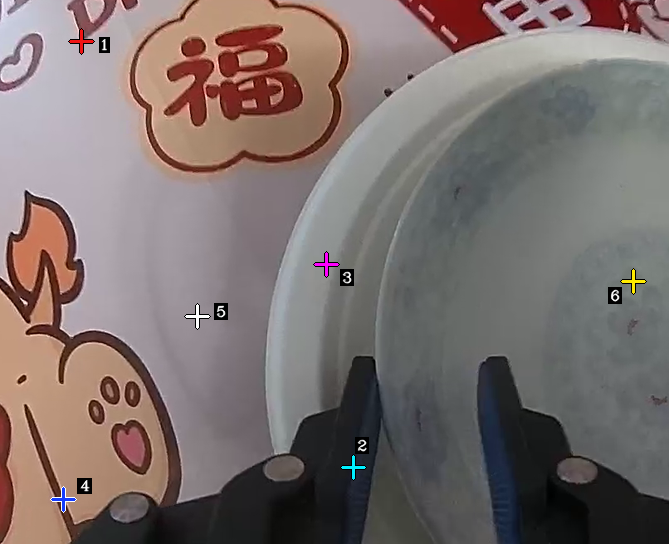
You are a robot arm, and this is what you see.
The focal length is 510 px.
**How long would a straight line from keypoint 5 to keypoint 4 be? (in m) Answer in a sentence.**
The real-world distance between keypoint 5 and keypoint 4 is approximately 0.083 meters.

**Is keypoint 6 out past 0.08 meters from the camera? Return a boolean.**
true

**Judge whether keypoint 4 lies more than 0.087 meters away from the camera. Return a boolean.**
true

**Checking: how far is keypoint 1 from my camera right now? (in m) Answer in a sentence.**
The distance between the lens and keypoint 1 is 0.187 meters.

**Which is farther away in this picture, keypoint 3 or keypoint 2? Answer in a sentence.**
Between keypoint 3 and keypoint 2, the object deeper in the scene is keypoint 3.

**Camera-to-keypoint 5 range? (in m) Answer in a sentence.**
The depth of keypoint 5 is 0.156 meters.

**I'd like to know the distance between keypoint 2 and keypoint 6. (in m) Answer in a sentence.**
As the crow flies, keypoint 2 to keypoint 6 is 0.106 meters.

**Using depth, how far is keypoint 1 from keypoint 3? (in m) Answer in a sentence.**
As the crow flies, keypoint 1 to keypoint 3 is 0.155 meters.

